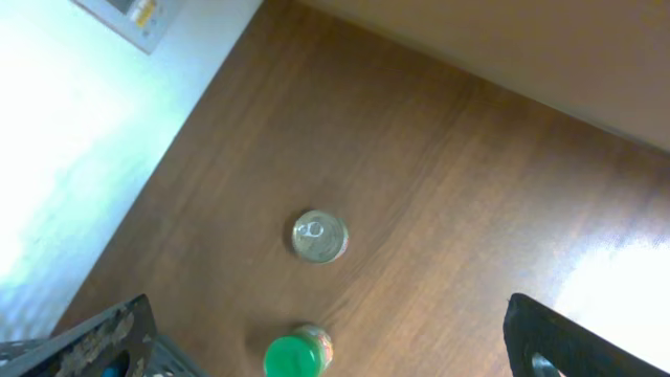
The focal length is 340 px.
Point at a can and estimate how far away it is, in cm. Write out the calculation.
Pixel: (319, 237)
Endpoints: (292, 237), (348, 237)
Size in the image = 348 - 292 = 56 px
Actual size: about 7.9 cm
Distance from the camera = focal length * actual size / size in the image = 340 * 7.9 / 56 = 48.0 cm
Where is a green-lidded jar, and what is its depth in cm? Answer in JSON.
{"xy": [298, 355], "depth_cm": 40.2}
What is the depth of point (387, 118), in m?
0.518
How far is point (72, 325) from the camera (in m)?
0.604
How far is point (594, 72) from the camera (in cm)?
37.0
